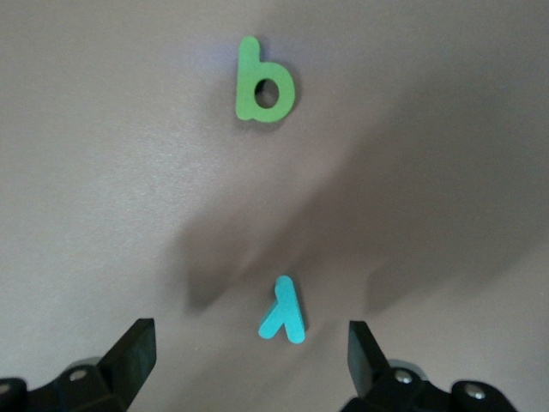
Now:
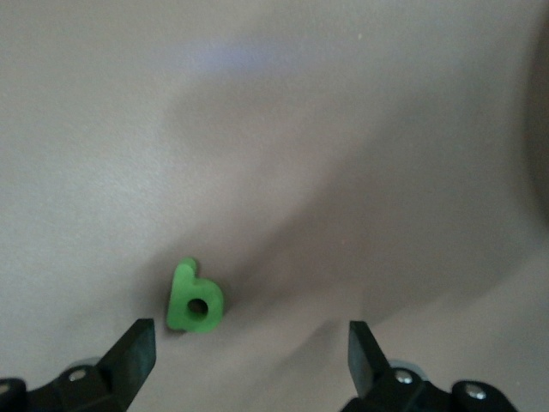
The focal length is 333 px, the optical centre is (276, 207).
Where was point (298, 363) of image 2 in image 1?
[384, 159]
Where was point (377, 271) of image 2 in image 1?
[467, 28]
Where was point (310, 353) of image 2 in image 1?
[396, 144]
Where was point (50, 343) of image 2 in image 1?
[121, 166]
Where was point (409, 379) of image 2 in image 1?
on the gripper
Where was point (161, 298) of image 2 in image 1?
[226, 96]
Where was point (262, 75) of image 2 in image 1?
out of view
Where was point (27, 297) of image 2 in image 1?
[93, 115]
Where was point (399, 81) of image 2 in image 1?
out of view
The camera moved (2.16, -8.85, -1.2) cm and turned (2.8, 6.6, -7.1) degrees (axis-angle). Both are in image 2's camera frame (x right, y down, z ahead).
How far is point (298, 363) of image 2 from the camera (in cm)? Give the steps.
Match in image 1: (384, 159)
Lens distortion: small
With the camera's turn undone = (384, 159) rotated by (-2.8, -6.6, 7.1) degrees = (347, 188)
Shift in y = 188 - 363 = -175 px
Pixels from centre = 188 - 207 = -19 px
Depth = (focal length * move down - pixels from centre * move ahead) / shift = (333 * (-8.85) - (-19) * (-1.2)) / (-175) = (-2947.05 - 22.8) / (-175) = -2969.85 / (-175) = 17.0 cm
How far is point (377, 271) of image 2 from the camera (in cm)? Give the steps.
Match in image 1: (467, 28)
Lens distortion: small
With the camera's turn undone = (467, 28) rotated by (-2.8, -6.6, 7.1) degrees = (433, 79)
Shift in y = 79 - 271 = -192 px
Pixels from centre = 79 - 207 = -128 px
Depth = (focal length * move down - pixels from centre * move ahead) / shift = (333 * (-8.85) - (-128) * (-1.2)) / (-192) = (-2947.05 - 153.6) / (-192) = -3100.65 / (-192) = 16.1 cm
